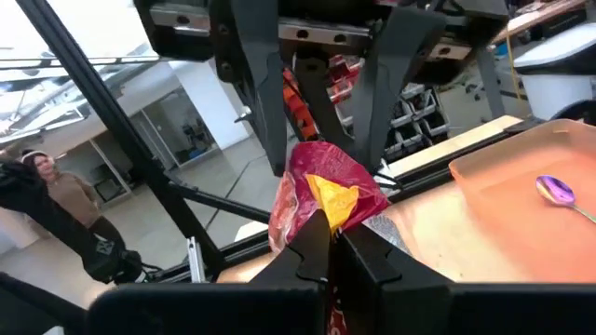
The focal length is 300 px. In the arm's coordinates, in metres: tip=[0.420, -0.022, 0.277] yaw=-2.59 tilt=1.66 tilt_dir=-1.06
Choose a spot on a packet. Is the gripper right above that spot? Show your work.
Packet: pixel (317, 187)
Spot straight below the gripper: (328, 220)
Gap right in the image ≈ 0.002 m
Gap up in the image ≈ -0.004 m
Image right, in the arm's axes = (cos(yaw), sin(yaw)) = (cos(-2.59), sin(-2.59)) = (-0.852, -0.524)
Image up, in the arm's axes = (-sin(yaw), cos(yaw)) = (0.524, -0.852)
Move = gap right × image right + gap up × image up = 0.002 × (-0.852, -0.524) + (-0.004) × (0.524, -0.852) = (-0.004, 0.002) m
New position = tip + move = (0.420, -0.022) + (-0.004, 0.002) = (0.416, -0.020) m
Distance to move = √((-0.004)² + 0.002²) = 0.004 m
Lined up (within 0.02 m)? 0.004 < 0.02, so yes
